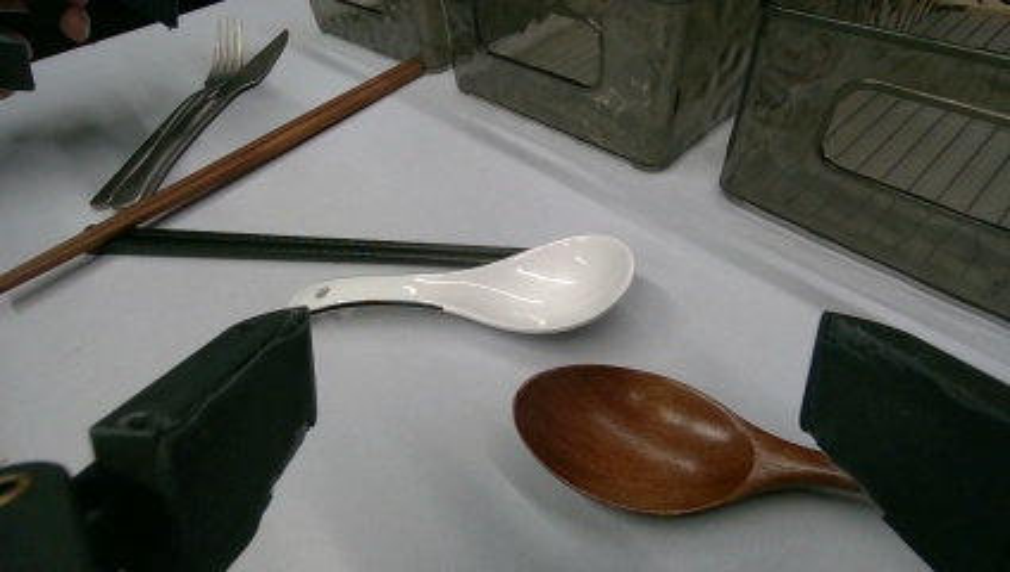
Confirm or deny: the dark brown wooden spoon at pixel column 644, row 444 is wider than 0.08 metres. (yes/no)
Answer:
no
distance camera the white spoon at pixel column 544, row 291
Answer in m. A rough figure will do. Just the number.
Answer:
0.18
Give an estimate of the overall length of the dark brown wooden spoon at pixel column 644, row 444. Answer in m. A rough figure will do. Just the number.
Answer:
0.07
